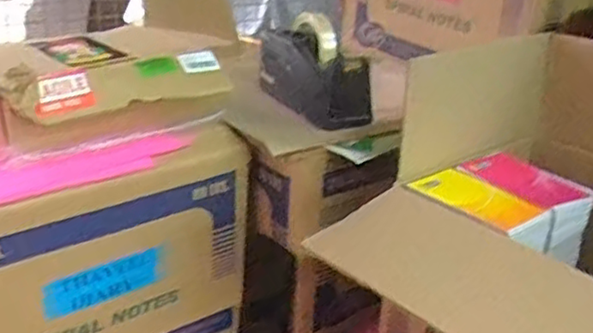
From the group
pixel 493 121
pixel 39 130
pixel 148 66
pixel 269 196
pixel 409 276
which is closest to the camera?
pixel 409 276

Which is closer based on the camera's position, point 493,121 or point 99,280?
point 99,280

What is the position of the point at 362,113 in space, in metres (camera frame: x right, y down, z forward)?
(0.086, -0.069, 0.876)

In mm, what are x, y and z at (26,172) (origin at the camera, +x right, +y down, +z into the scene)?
(-276, 6, 680)

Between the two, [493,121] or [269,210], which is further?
[493,121]

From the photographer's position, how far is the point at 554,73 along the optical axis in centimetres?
83.2

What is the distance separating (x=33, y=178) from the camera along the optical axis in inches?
27.11

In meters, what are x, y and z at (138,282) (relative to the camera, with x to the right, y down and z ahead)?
(-0.187, 0.138, 0.792)

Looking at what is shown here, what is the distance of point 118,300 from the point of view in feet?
2.577

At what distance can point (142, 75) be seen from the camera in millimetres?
747

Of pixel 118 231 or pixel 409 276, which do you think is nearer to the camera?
pixel 409 276

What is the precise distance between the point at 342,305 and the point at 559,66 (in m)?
0.419

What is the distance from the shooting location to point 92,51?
2.584 feet

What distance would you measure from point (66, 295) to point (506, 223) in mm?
490

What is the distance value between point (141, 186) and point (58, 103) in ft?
0.443

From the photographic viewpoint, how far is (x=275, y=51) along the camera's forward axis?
919 mm

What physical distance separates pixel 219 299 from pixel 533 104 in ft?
1.592

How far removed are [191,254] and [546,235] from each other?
1.348 feet

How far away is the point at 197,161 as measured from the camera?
0.804m

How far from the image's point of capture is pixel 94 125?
715mm

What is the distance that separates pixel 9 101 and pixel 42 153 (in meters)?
0.063

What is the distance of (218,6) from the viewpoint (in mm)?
1978

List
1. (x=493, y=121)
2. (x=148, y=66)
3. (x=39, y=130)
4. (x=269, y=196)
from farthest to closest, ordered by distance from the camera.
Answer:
(x=493, y=121)
(x=269, y=196)
(x=148, y=66)
(x=39, y=130)
